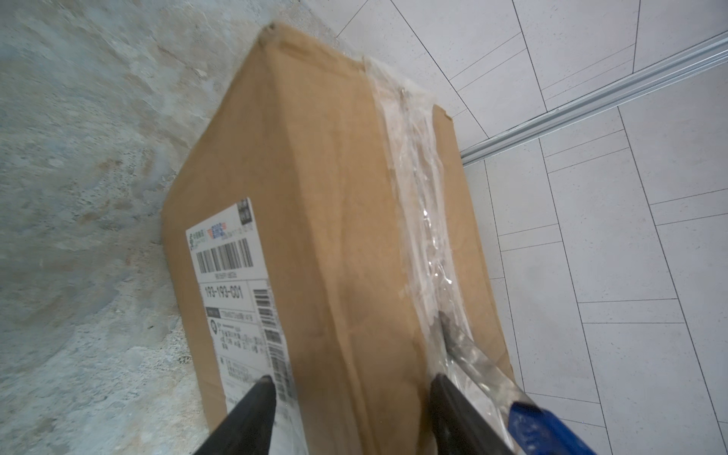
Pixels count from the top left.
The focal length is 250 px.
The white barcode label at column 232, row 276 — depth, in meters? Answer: 0.104m
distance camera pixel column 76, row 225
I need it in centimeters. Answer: 14.6cm
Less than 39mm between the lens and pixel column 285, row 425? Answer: No
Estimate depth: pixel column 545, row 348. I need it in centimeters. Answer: 54.9cm
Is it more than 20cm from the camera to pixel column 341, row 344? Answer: No
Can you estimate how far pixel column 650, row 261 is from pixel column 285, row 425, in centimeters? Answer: 67.7cm
